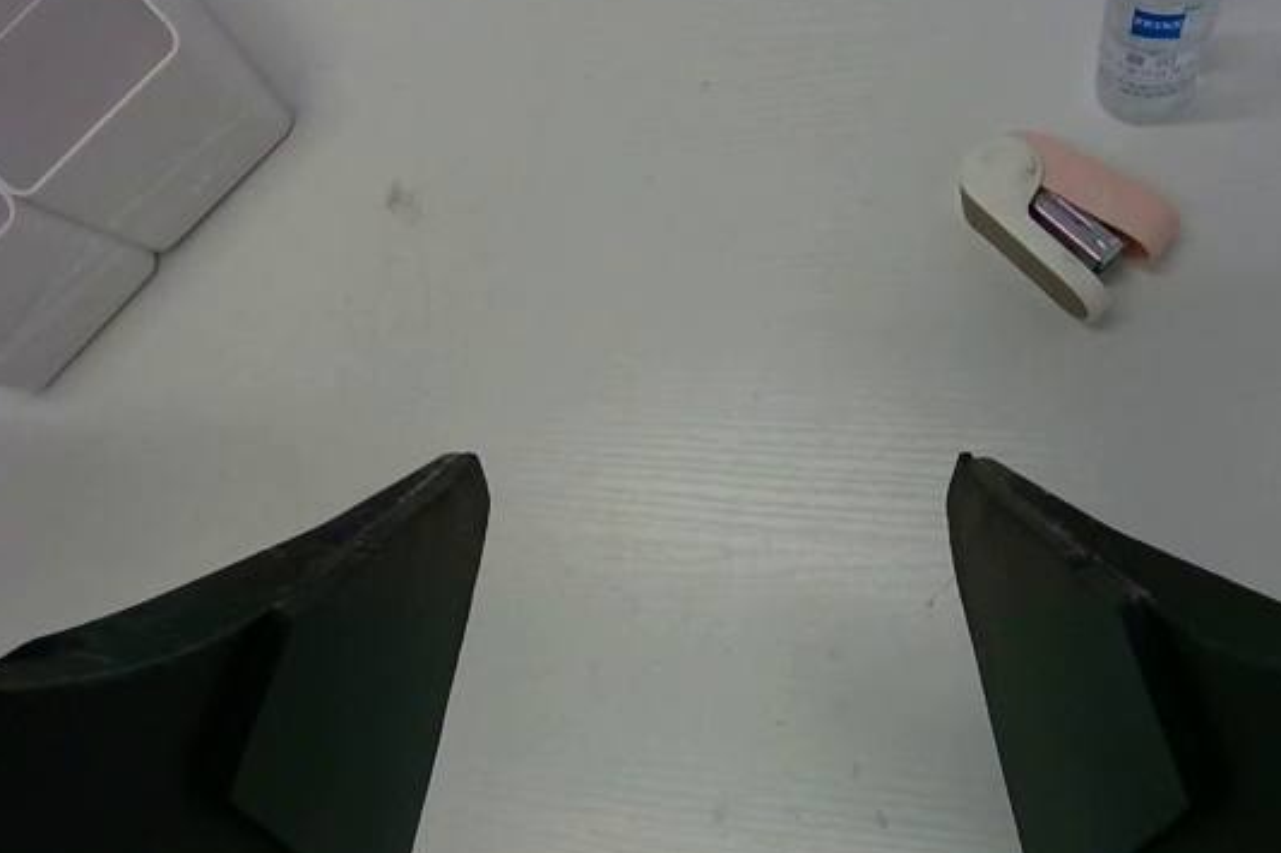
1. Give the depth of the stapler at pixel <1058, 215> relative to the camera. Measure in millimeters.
302 millimeters
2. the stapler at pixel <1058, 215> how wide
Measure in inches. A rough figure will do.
2 inches
